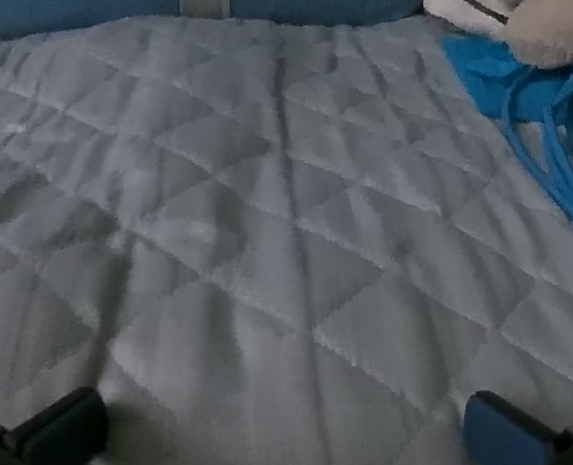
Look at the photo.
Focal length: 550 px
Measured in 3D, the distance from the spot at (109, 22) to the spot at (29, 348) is 0.33 m.
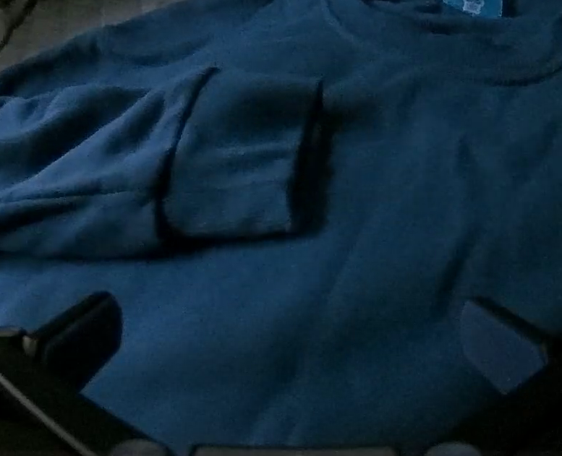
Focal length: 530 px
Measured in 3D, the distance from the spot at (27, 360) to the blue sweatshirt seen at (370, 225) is 0.16 m.
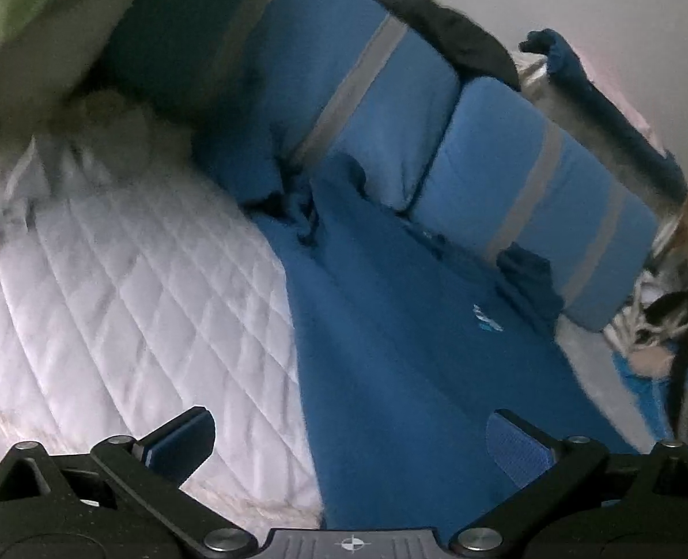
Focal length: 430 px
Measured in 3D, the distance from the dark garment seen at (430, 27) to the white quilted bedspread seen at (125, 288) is 0.63 m.
